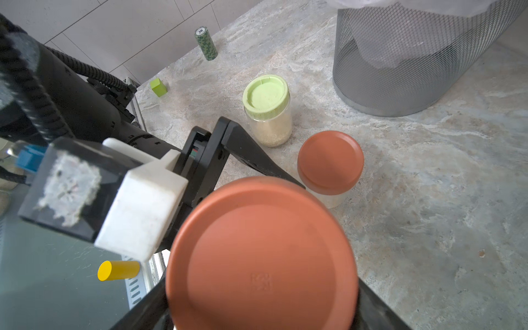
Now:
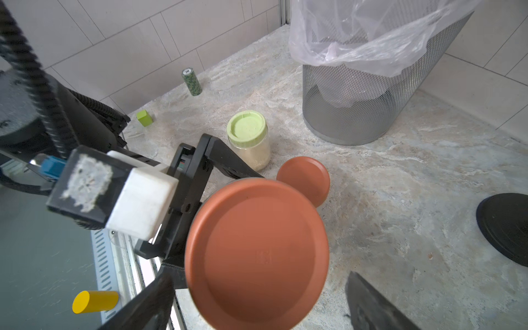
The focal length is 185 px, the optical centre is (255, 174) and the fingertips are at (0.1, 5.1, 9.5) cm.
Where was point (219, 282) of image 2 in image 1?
[205, 308]
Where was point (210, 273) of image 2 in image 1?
[195, 298]
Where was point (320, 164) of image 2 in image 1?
[351, 139]
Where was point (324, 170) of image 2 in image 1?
[357, 147]
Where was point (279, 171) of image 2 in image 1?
[302, 147]
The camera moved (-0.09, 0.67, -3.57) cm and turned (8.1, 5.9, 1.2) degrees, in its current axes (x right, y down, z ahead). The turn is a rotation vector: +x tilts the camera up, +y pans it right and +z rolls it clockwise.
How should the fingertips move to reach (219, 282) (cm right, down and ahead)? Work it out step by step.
Same point in image 1: (205, 308)
Lens distortion: small
Without the rotation = (205, 308) rotated by (-8.1, -5.9, -1.2) degrees = (179, 360)
Parallax in y = 360 − 282 = 78 px
Pixels from centre = 360 − 174 = 186 px
Depth = (focal length × move down − pixels from centre × move ahead) / parallax = (185 × 0.67 − 186 × (-3.57)) / 78 = (123.95 − (-664.02)) / 78 = 787.97 / 78 = 10.1 cm
Right of the camera ≈ -2.0 cm
Down from the camera ≈ 5.4 cm
Offset = (right, down, depth) − fingertips = (-2.0, 5.4, 10.1) − (0.1, 5.1, 9.5) = (-2.1, 0.3, 0.6) cm
Would the fingertips close on that exact spot? maybe
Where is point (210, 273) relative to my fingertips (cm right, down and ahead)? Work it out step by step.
Same point in image 1: (195, 298)
Lens distortion: small
Without the rotation = (195, 298) rotated by (-8.1, -5.9, -1.2) degrees = (168, 349)
Parallax in y = 349 − 273 = 76 px
Pixels from centre = 349 − 174 = 175 px
Depth = (focal length × move down − pixels from centre × move ahead) / parallax = (185 × 0.67 − 175 × (-3.57)) / 76 = (123.95 − (-624.75)) / 76 = 748.7 / 76 = 9.9 cm
Right of the camera ≈ -2.4 cm
Down from the camera ≈ 4.9 cm
Offset = (right, down, depth) − fingertips = (-2.4, 4.9, 9.9) − (0.1, 5.1, 9.5) = (-2.5, -0.2, 0.4) cm
Would the fingertips close on that exact spot? maybe
